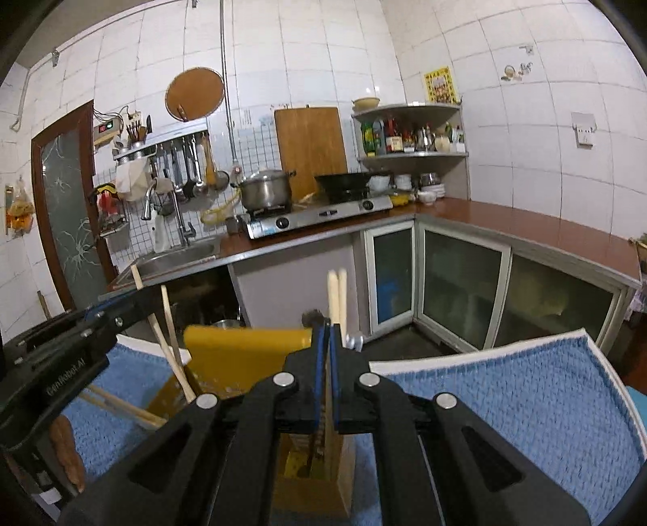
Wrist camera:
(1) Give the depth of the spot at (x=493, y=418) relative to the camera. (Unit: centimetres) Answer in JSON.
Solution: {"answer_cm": 19.6}
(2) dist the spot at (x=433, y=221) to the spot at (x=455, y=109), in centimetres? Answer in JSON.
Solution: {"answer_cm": 87.3}
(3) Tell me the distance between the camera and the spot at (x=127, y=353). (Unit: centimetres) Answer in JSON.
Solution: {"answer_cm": 37.6}
